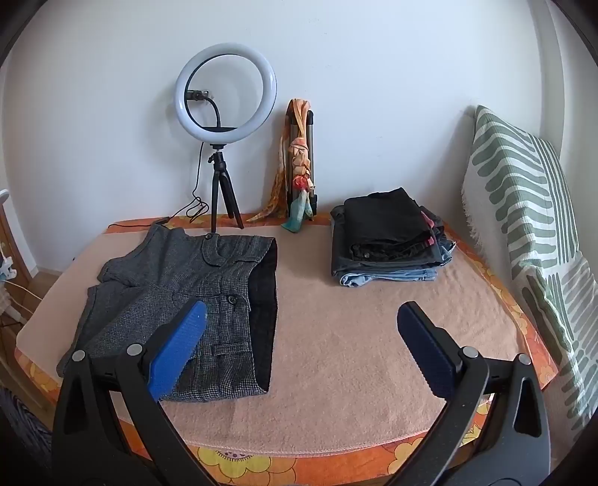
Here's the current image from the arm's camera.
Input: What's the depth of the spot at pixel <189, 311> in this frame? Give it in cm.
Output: 9 centimetres
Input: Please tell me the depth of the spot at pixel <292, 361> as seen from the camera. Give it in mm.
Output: 291 millimetres
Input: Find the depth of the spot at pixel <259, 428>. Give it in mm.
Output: 202 millimetres
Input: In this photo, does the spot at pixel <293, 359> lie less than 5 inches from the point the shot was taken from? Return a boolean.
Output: false
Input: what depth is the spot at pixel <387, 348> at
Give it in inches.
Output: 12 inches
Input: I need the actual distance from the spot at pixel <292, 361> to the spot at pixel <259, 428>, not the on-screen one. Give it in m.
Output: 0.11 metres
